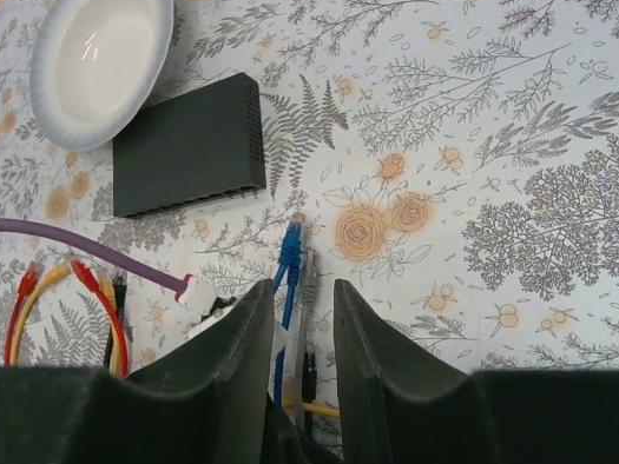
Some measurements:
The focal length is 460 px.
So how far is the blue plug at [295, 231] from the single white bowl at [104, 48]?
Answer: 32.1 cm
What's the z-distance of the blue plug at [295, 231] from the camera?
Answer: 36.4 cm
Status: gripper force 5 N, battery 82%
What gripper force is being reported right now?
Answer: 5 N
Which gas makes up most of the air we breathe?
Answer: Nitrogen
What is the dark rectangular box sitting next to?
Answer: It is right next to the white dish, on the patterned surface.
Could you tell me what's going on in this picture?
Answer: A dark gripper is over a floral-patterned surface holding several colourful cables, a black box and a white dish.
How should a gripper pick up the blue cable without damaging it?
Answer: Grip it gently by the plug end rather than pulling or sharply bending the cord.
